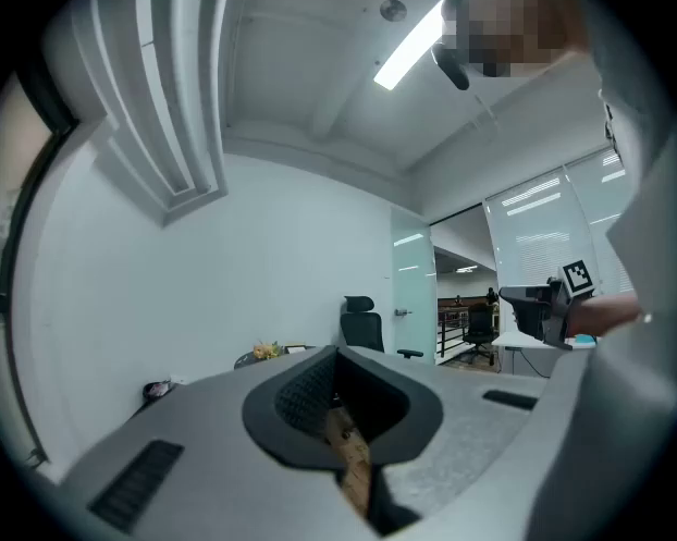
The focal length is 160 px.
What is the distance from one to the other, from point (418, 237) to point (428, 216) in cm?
56.2

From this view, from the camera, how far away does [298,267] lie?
1.496 meters

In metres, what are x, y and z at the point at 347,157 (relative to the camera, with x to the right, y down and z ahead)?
(0.140, -1.681, 2.151)

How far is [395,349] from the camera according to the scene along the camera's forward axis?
172.2 centimetres

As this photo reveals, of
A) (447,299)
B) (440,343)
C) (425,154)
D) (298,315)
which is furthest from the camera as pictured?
(447,299)

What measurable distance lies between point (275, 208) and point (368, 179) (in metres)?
1.594

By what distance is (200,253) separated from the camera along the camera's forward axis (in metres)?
1.128

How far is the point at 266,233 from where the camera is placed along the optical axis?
55.28 inches

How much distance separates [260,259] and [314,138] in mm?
1888

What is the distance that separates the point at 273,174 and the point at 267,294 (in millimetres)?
1229

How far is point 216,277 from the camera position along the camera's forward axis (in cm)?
116.3

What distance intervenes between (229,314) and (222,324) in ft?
0.344

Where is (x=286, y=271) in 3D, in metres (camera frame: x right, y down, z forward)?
(-0.466, 0.010, 1.440)

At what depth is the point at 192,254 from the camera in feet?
3.582

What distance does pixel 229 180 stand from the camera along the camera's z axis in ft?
4.265

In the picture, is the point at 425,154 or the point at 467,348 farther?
the point at 467,348

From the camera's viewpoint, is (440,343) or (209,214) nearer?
(209,214)

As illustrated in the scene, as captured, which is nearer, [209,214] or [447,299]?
[209,214]

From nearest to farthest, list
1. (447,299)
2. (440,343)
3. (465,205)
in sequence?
(465,205), (440,343), (447,299)

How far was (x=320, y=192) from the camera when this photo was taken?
172.9cm

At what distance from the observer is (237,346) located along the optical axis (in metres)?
1.153

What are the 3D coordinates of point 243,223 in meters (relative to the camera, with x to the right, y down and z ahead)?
(-0.854, -0.421, 1.323)

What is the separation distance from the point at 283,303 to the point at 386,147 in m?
2.793
